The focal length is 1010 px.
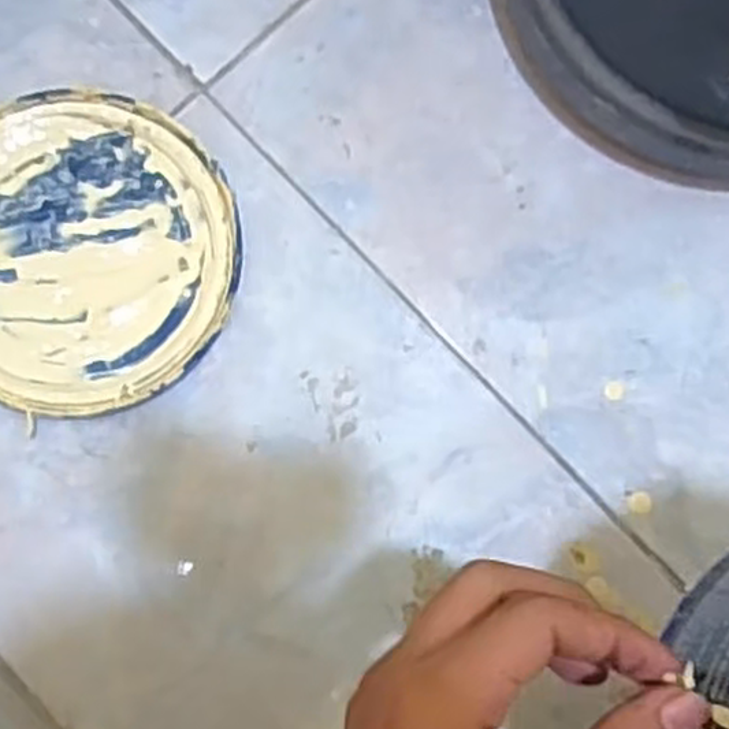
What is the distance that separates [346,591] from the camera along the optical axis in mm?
536

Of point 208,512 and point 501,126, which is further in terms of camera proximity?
point 501,126

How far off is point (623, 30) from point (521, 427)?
20.3cm

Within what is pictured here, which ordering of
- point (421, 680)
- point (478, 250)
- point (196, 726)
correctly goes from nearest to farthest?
point (421, 680), point (196, 726), point (478, 250)

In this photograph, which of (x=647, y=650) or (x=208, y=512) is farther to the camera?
(x=208, y=512)

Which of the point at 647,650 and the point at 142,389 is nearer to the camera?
the point at 647,650

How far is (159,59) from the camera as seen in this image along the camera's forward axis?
570mm

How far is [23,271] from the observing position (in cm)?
53.2

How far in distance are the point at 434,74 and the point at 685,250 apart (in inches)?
6.70

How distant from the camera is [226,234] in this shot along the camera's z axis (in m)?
0.552

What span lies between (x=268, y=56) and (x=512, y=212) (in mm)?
163

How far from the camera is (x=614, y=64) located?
535 millimetres

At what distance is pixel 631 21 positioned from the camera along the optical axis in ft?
1.665

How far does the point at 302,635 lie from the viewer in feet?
1.740

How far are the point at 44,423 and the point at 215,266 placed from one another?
0.126 meters

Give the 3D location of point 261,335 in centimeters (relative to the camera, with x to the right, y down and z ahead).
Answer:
(-5.7, -1.5, 55.0)

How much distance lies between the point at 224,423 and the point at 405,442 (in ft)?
0.321

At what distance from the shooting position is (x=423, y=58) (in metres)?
0.595

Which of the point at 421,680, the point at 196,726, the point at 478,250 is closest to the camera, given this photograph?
the point at 421,680

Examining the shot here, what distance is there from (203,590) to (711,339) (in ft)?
1.015

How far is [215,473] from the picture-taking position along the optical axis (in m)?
0.534

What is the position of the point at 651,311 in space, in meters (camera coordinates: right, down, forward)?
(0.153, -0.028, 0.588)

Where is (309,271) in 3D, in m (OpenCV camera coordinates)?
(-0.032, -0.051, 0.561)
